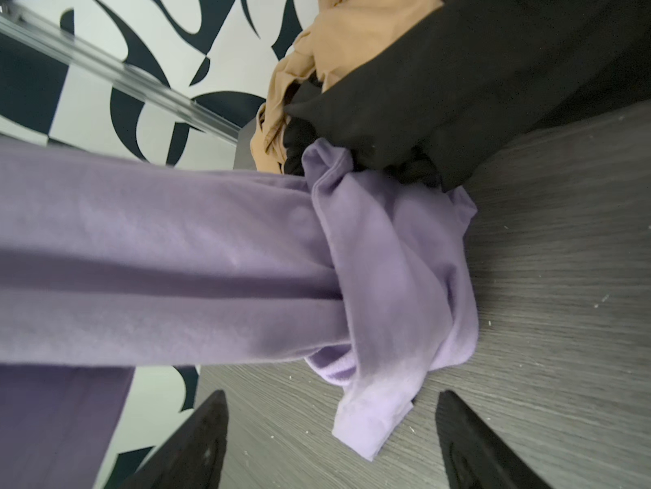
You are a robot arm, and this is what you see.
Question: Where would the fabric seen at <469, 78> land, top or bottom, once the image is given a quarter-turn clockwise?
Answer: bottom

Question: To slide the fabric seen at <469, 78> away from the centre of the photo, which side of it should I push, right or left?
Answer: left

